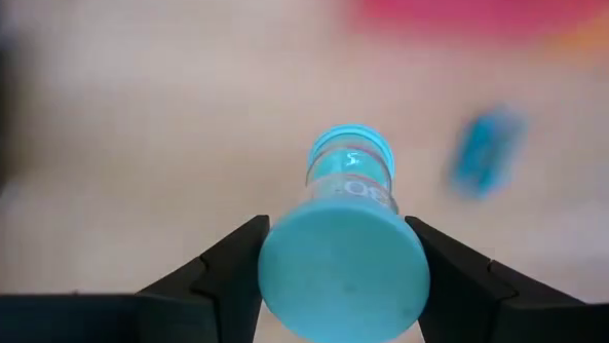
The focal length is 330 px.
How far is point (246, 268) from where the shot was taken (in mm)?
79

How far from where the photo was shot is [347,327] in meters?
0.080

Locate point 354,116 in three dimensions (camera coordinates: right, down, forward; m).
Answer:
(0.040, -0.044, 0.266)

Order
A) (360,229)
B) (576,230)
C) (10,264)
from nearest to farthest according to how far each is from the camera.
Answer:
(360,229), (10,264), (576,230)

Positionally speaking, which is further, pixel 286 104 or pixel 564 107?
pixel 564 107

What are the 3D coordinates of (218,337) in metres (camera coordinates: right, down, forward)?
(-0.017, 0.032, 0.063)

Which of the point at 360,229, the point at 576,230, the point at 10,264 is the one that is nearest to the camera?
the point at 360,229

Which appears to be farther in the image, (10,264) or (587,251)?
(587,251)

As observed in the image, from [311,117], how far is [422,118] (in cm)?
9.7

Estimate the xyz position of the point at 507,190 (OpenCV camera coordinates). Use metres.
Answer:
(0.183, 0.017, 0.300)

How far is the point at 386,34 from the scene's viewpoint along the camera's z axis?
10.83 inches

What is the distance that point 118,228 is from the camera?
22.1 centimetres

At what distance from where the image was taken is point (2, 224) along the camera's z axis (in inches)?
8.05

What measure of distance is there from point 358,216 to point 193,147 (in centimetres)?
18.6

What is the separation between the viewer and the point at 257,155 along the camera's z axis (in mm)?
245

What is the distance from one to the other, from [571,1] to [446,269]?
1.274 feet

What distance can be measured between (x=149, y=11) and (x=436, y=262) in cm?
24.5

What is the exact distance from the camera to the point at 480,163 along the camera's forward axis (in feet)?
0.963

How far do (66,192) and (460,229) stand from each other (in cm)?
30.1

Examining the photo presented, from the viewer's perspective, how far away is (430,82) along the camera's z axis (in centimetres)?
28.4

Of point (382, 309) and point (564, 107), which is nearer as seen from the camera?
point (382, 309)

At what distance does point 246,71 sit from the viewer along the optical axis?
0.806ft

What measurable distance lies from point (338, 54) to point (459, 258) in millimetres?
220
